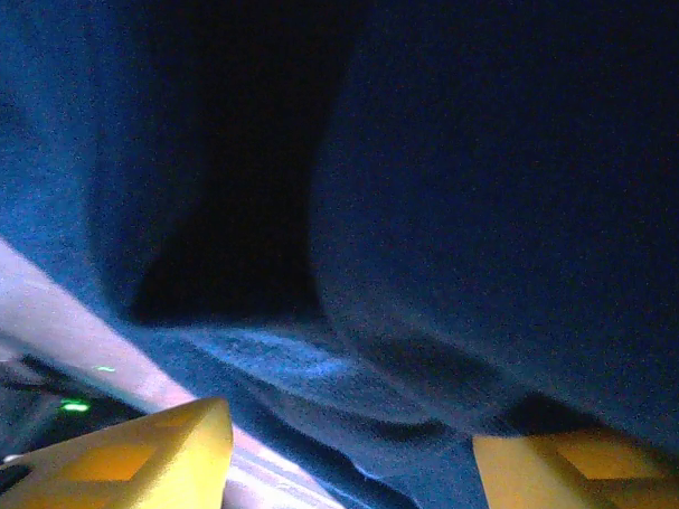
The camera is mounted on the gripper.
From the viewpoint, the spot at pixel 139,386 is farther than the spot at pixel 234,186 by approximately 19.5 centimeters.
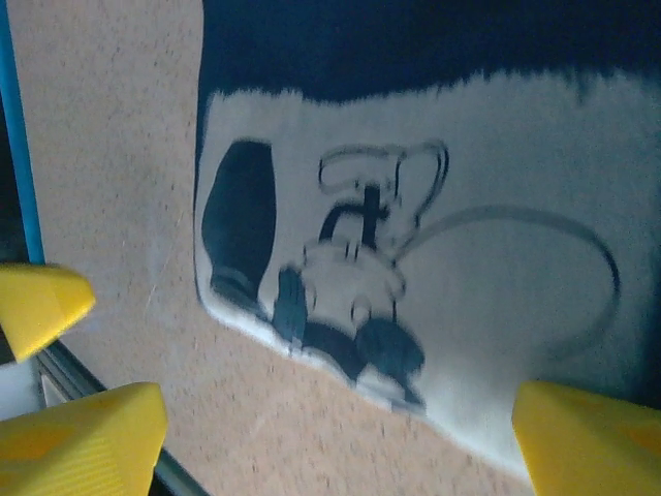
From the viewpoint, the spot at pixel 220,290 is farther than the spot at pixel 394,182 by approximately 6.7 centimeters.
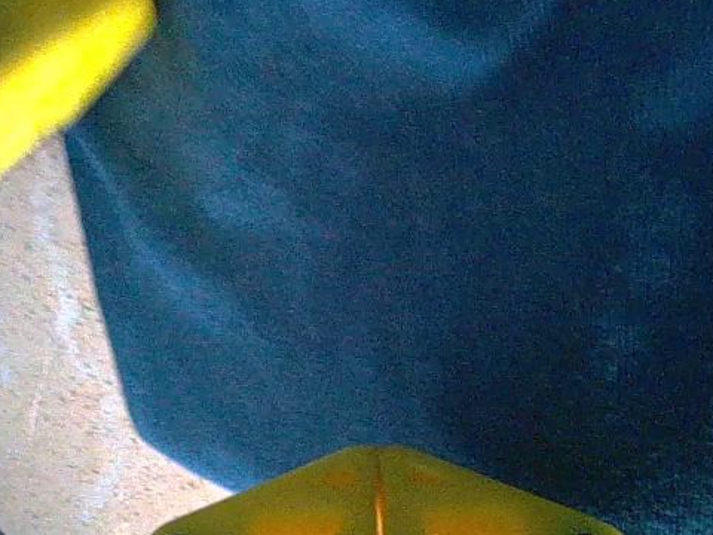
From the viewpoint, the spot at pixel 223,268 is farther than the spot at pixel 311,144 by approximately 2.9 centimeters.
